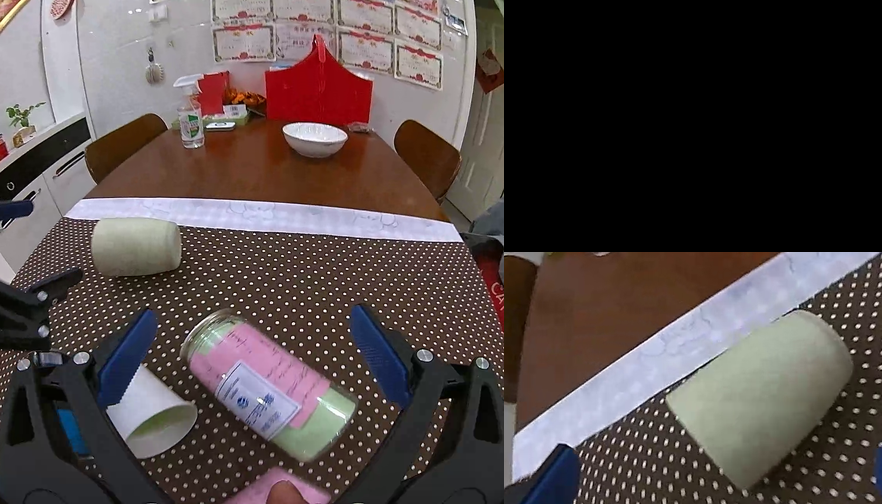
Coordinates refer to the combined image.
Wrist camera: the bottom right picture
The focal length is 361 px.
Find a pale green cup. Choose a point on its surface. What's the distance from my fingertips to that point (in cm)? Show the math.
Where the fingertips would meet: at (724, 437), depth: about 13.1 cm
Pale green cup: at (761, 394), depth: about 19.7 cm
Forward = object depth - fingertip depth = 19.7 - 13.1 = 6.6 cm
Right of the fingertips: about 2.0 cm
Down from the fingertips: about -0.6 cm
Distance = sqrt(forward^2 + right^2 + down^2) = sqrt(6.6^2 + 2.0^2 + (-0.6)^2) = 6.9 cm
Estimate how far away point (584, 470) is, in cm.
30.5
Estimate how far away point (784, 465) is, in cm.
23.0
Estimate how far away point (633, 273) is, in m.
0.49
